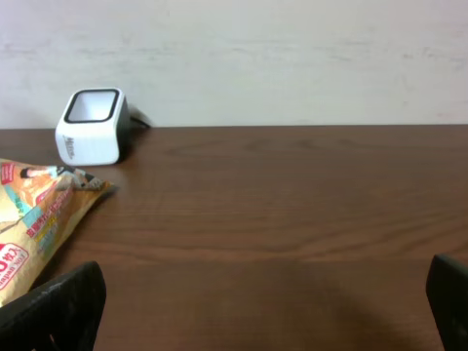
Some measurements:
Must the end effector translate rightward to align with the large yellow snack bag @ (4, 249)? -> Nope.
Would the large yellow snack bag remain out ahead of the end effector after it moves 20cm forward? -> Nope.
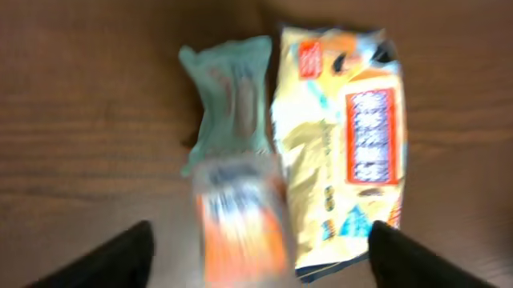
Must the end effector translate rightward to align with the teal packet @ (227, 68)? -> Nope.
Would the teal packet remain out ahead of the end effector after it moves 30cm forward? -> Nope.
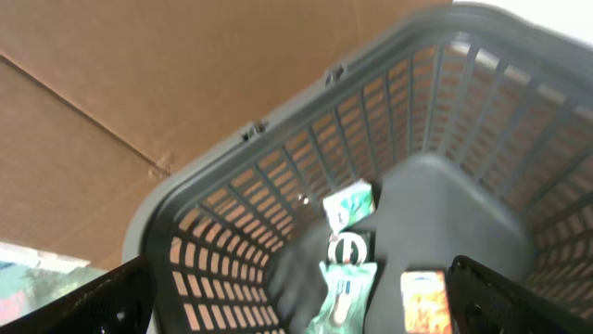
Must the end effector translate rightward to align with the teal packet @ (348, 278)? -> Yep.
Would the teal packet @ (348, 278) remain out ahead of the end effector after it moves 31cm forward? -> Nope.
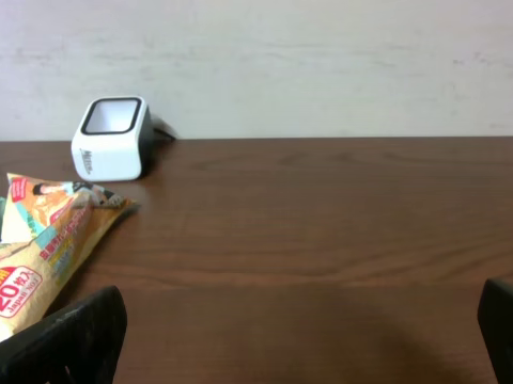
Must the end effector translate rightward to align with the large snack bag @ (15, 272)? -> Nope.
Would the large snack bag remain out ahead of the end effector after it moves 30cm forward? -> Nope.
